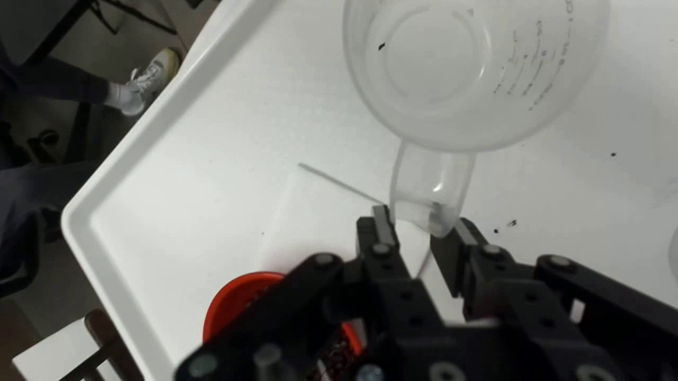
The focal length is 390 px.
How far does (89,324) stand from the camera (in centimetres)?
102.7

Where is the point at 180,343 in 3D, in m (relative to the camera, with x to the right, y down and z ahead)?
(-0.193, 0.187, 0.475)

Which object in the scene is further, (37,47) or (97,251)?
(97,251)

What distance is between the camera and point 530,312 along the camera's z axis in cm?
9.3

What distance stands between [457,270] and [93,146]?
1.838 m

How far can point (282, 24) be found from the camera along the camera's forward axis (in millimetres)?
360

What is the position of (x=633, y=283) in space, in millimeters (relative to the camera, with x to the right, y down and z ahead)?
(213, 67, 280)

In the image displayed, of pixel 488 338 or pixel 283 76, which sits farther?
pixel 283 76

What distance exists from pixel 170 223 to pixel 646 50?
46.4cm

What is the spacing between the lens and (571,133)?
0.281 metres

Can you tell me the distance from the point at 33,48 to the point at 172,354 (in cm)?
38.4

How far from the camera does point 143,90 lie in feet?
4.293

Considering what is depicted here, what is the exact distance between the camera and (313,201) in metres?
0.373

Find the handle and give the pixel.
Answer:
(432, 185)

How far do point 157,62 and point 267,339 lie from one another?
4.830 ft

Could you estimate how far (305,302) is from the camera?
102 millimetres

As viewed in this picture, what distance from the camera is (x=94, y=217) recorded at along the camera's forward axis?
0.503 m

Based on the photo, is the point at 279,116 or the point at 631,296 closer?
the point at 631,296
